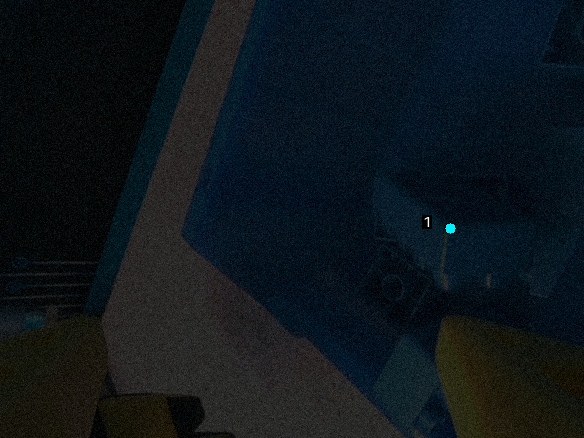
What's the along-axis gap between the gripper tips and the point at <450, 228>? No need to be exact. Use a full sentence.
The fingertips would draw level with the point at <450, 228> after a forward move of 0.05 m.

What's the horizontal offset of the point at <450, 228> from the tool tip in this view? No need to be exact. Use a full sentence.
The left/right displacement of the point at <450, 228> relative to the tool tip is 0.06 m to the right.

